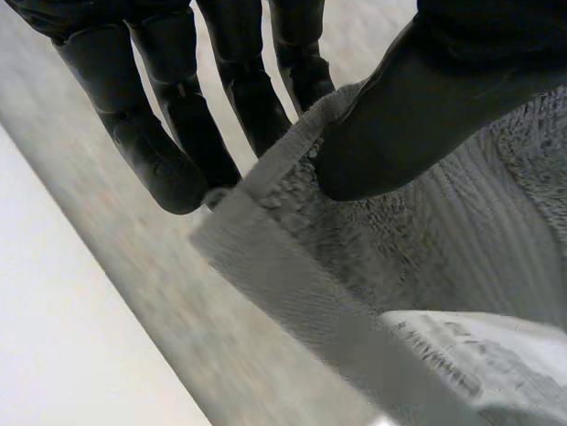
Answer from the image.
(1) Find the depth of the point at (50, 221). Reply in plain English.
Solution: That's 62.2 cm.
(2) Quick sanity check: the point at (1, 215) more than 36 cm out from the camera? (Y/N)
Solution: Y
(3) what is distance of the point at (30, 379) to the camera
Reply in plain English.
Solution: 38.4 cm.
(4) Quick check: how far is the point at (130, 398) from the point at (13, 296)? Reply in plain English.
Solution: About 20.7 cm.
